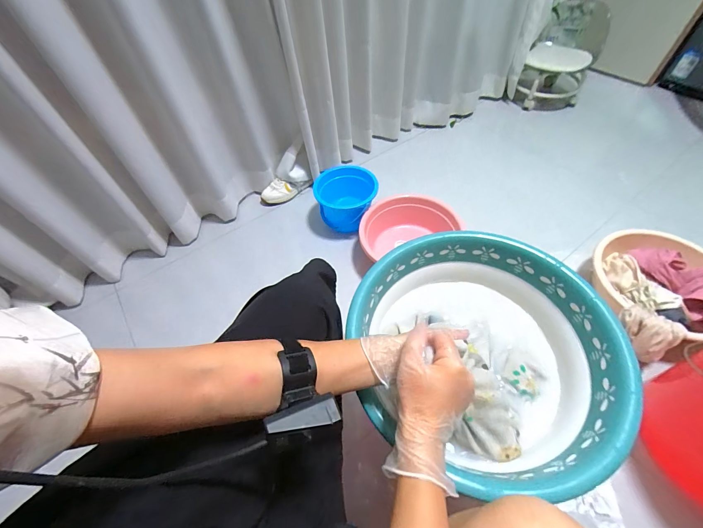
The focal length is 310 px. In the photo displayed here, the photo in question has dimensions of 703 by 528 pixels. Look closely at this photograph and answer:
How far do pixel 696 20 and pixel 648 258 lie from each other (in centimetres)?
156.4

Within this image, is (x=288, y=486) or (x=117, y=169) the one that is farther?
(x=117, y=169)

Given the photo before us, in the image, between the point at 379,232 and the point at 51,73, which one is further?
the point at 379,232

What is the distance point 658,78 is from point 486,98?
102.7 centimetres

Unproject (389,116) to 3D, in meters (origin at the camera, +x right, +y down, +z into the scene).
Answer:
(0.159, -0.620, 1.291)

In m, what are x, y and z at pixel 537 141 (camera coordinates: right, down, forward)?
(0.948, -0.623, 1.570)

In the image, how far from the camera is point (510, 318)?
0.552 m

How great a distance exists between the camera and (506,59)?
4.863 ft

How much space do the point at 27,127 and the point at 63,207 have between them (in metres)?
0.216

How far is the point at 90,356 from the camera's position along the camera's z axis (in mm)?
209

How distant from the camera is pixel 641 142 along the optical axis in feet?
4.627

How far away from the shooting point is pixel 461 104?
1460mm

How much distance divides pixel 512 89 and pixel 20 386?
1986mm

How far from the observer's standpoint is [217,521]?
12.82 inches

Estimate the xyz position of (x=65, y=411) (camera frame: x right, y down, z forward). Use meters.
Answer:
(-0.178, 0.092, 0.191)

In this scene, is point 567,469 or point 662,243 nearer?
point 567,469

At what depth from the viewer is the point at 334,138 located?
3.904 feet

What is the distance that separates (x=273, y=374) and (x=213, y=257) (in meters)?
0.904

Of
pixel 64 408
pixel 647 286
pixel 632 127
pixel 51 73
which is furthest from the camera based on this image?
pixel 632 127

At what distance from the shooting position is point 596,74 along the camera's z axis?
4.613 ft

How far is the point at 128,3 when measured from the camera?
0.765 m

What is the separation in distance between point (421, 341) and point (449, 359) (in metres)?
0.036

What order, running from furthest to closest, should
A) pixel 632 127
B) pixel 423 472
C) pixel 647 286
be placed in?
pixel 632 127 > pixel 647 286 > pixel 423 472
